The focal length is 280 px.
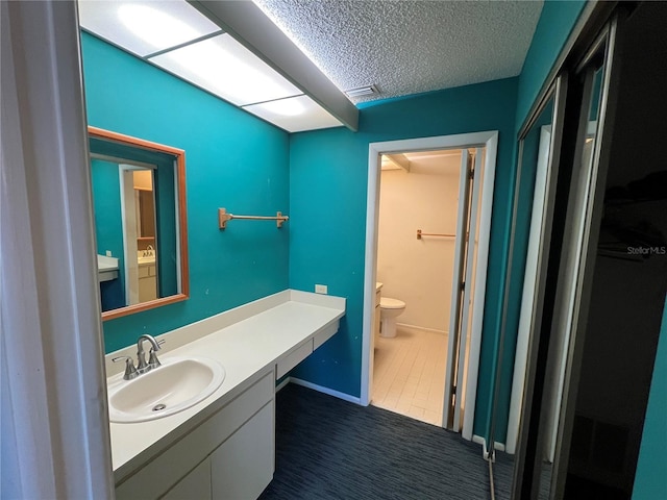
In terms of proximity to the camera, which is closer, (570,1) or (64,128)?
(64,128)

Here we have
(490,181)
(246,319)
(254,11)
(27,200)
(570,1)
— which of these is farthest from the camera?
(246,319)

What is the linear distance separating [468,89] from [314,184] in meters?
1.27

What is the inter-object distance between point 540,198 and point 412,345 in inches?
108

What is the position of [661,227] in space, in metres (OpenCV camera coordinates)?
(0.66, -0.05, 0.57)

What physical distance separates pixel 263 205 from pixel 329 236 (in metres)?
0.59

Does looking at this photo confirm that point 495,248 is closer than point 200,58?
No

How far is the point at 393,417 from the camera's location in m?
2.21

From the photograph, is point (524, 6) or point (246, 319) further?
point (246, 319)

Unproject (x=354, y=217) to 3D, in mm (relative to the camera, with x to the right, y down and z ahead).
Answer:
(169, -259, 2232)

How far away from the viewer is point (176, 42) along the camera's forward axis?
1.24 m

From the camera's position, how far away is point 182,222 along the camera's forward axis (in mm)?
1613

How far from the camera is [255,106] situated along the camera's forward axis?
190 centimetres

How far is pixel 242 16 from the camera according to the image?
1.06m

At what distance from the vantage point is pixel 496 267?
1830mm

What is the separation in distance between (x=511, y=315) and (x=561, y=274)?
677 millimetres

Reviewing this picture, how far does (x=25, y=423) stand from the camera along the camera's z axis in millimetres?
338

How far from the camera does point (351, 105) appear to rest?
2.00 meters

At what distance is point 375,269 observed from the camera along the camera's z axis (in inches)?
88.8

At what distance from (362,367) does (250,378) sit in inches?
47.6

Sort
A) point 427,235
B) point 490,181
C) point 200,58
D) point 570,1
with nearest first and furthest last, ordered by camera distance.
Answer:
point 570,1, point 200,58, point 490,181, point 427,235

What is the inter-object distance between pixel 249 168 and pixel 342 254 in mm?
967

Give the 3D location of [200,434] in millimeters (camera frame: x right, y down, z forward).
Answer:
(-533, 743, 1134)
